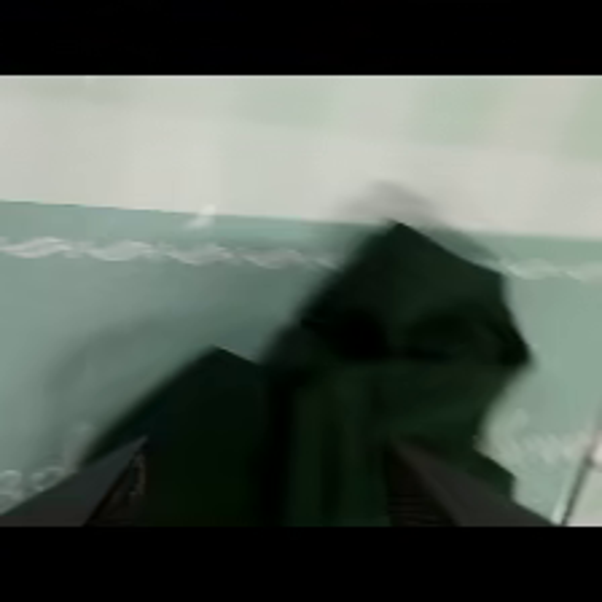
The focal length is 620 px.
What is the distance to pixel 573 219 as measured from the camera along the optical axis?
0.335 metres

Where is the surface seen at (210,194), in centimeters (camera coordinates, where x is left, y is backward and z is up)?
(2.3, -28.0, 6.3)

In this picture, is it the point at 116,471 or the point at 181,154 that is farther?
the point at 181,154

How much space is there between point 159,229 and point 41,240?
52 mm

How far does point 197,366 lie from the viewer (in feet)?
1.031

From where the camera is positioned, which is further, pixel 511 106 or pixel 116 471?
pixel 511 106

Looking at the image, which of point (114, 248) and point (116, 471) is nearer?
point (116, 471)

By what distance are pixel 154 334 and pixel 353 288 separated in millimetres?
102

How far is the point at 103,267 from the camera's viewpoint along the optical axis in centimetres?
28.3

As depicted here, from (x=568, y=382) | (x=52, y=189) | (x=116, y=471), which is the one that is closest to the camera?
(x=116, y=471)

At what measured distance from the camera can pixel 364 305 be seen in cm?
30.7

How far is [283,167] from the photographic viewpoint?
11.07 inches

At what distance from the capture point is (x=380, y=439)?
303mm

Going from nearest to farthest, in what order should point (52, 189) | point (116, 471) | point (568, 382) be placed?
1. point (116, 471)
2. point (52, 189)
3. point (568, 382)

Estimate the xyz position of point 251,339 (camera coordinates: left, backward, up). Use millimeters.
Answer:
(5, -320, -3)

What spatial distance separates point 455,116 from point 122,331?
18.9 cm

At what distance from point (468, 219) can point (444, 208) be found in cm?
1.7

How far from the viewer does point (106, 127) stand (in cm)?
25.4

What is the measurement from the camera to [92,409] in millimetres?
318

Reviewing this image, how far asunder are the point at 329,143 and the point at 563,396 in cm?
23.1

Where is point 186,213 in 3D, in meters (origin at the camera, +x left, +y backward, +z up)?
(0.034, -0.281, 0.055)

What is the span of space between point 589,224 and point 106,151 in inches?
10.19

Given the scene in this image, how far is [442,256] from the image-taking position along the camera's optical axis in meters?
0.311
